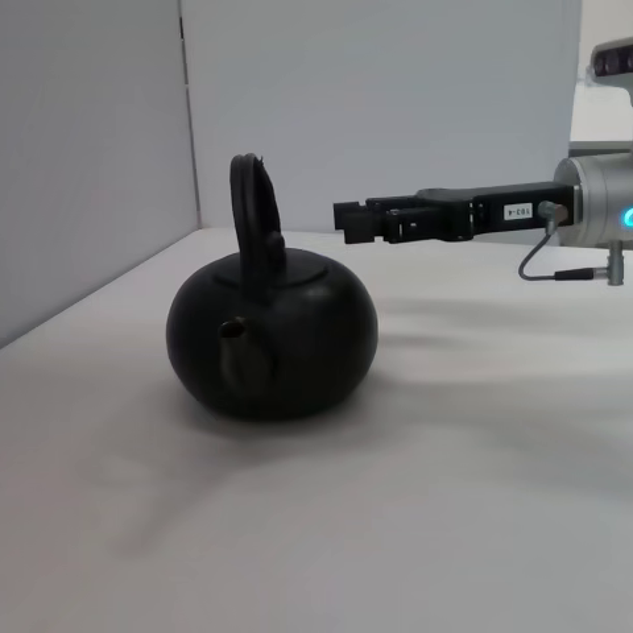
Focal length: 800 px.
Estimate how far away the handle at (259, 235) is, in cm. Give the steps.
Physical span ≈ 8.0 cm
Edge pixels: (248, 153), (266, 286)
Span in the image = sqrt((266 - 248)^2 + (286 - 153)^2) = 134 px
Distance from the camera = focal length * physical span / span in the image = 800 * 8.0 / 134 = 47.8 cm
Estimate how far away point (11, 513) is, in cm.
41.5
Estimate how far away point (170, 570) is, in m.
0.369
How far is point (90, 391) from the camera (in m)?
0.542
